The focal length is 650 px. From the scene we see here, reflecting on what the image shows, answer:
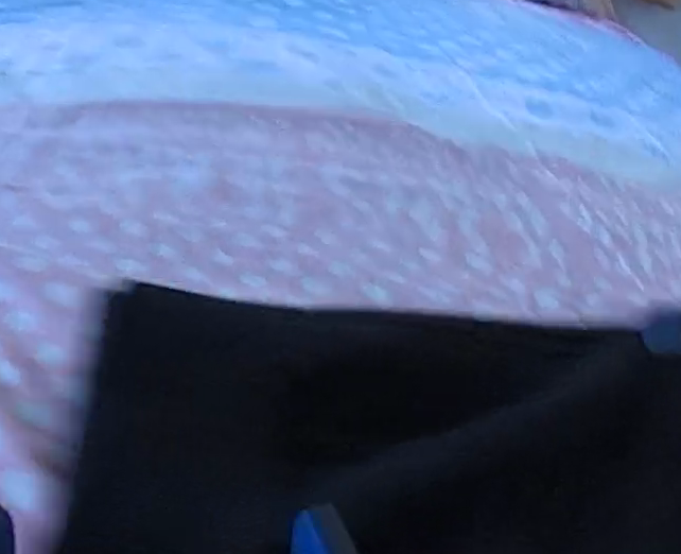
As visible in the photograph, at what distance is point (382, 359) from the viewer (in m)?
0.189

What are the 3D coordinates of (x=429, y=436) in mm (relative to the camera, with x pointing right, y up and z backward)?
(25, -42, -172)

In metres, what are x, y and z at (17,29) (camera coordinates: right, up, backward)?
(-0.287, 0.245, -0.529)

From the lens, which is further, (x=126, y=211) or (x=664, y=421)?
(x=126, y=211)

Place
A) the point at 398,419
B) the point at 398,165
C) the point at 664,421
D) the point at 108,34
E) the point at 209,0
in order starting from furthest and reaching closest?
the point at 209,0, the point at 108,34, the point at 398,165, the point at 664,421, the point at 398,419

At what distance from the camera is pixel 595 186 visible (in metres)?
0.406

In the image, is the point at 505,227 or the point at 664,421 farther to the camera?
the point at 505,227

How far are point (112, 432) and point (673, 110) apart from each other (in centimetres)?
81.8

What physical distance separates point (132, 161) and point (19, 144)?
2.57 inches

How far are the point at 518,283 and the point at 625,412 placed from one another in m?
0.091

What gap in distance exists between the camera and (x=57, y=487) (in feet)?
0.464

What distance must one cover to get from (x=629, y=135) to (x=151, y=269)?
488mm

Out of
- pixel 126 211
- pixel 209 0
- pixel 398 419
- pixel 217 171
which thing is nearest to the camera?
pixel 398 419

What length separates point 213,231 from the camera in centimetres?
26.6

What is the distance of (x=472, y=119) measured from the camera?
0.465 meters

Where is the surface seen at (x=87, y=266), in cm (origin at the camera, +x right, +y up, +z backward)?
(-9.2, 0.5, -22.6)

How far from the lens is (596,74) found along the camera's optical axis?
785 mm

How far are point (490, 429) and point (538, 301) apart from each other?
10.9cm

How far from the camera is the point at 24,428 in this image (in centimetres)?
15.5

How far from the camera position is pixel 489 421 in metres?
0.180

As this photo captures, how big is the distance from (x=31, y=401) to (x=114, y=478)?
0.042 metres

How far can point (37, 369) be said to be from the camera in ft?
0.572

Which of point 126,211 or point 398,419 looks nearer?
point 398,419
